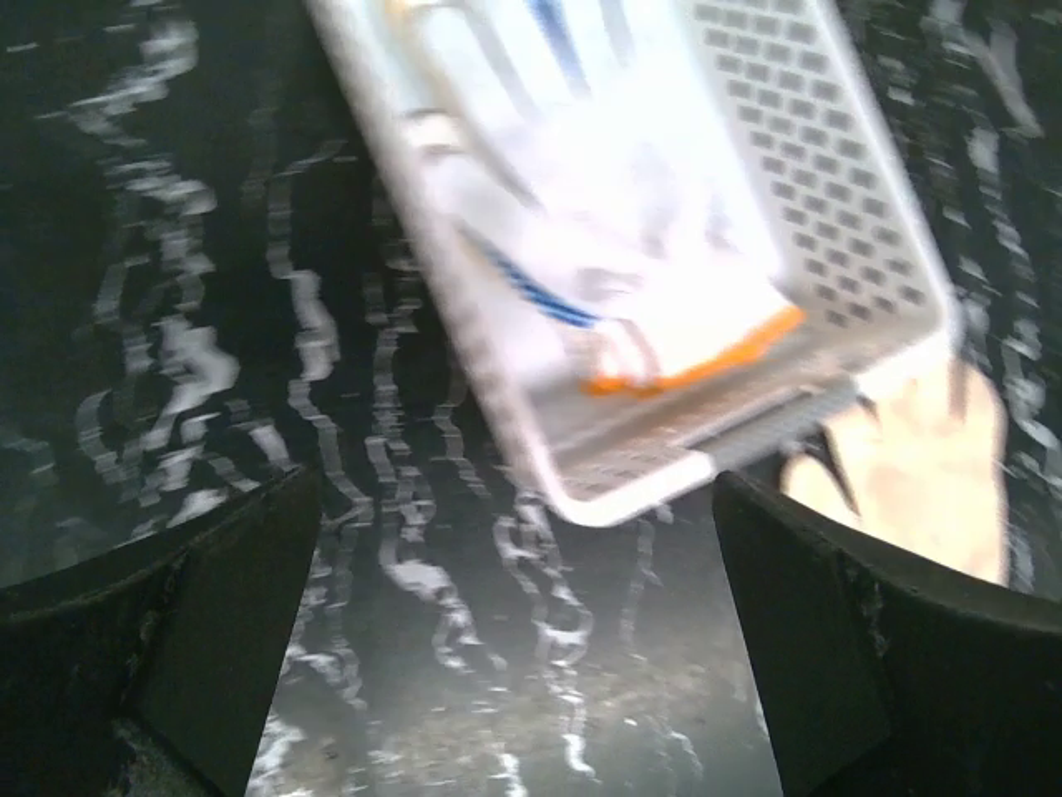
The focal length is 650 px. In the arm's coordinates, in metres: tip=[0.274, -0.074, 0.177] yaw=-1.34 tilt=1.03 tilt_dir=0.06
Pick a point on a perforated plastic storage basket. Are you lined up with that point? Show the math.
Perforated plastic storage basket: pixel (784, 73)
Spot straight below the gripper: (425, 488)
Offset right in the picture: about 0.165 m
Offset up in the picture: about 0.203 m
Picture right, in the arm's axes = (cos(yaw), sin(yaw)) = (cos(-1.34), sin(-1.34)) = (0.229, -0.973)
Picture up, in the arm's axes = (-sin(yaw), cos(yaw)) = (0.973, 0.229)
Move = offset right * picture right + offset up * picture up = 0.165 * (0.229, -0.973) + 0.203 * (0.973, 0.229) = (0.235, -0.114) m
New position = tip + move = (0.274, -0.074) + (0.235, -0.114) = (0.509, -0.188) m
Distance to move = sqrt(0.235^2 + (-0.114)^2) = 0.261 m
Lined up (within 0.02 m)? 0.261 >= 0.02, so no
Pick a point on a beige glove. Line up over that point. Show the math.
Beige glove: pixel (916, 457)
Spot straight below the gripper: (425, 488)
Offset right in the picture: about 0.280 m
Offset up in the picture: about 0.017 m
Picture right, in the arm's axes = (cos(yaw), sin(yaw)) = (cos(-1.34), sin(-1.34)) = (0.229, -0.973)
Picture up, in the arm's axes = (-sin(yaw), cos(yaw)) = (0.973, 0.229)
Move = offset right * picture right + offset up * picture up = 0.280 * (0.229, -0.973) + 0.017 * (0.973, 0.229) = (0.081, -0.269) m
New position = tip + move = (0.274, -0.074) + (0.081, -0.269) = (0.355, -0.343) m
Distance to move = sqrt(0.081^2 + (-0.269)^2) = 0.281 m
Lined up to begin with (within 0.02 m)? 0.281 >= 0.02, so no
